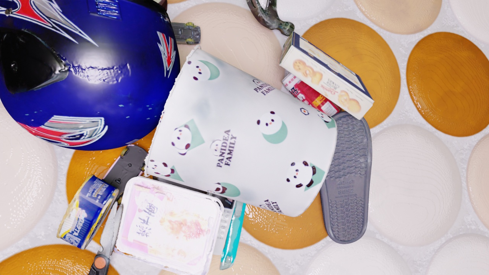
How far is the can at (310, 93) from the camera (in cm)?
73.6
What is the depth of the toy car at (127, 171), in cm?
62.9
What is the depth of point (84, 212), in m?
0.538
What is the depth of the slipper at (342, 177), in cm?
71.4
